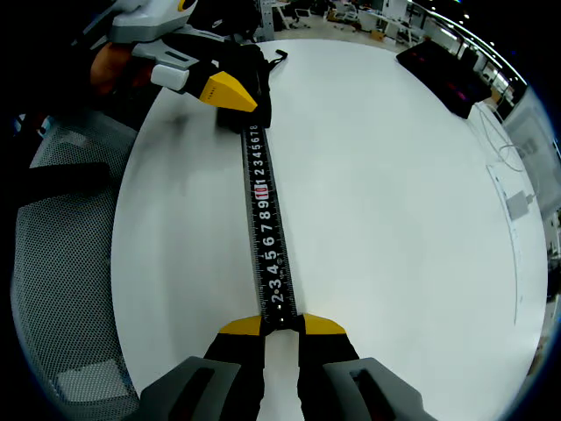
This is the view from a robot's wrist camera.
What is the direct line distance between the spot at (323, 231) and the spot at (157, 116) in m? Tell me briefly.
Straight line: 0.313 meters.

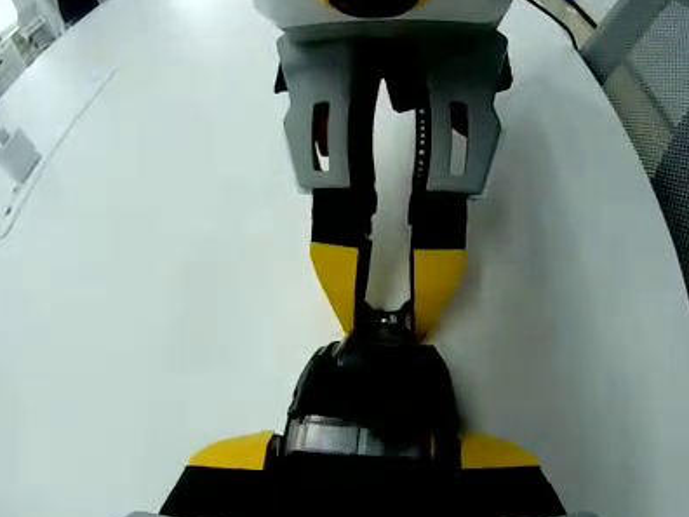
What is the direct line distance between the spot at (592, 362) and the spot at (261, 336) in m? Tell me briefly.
Straight line: 0.176 meters.

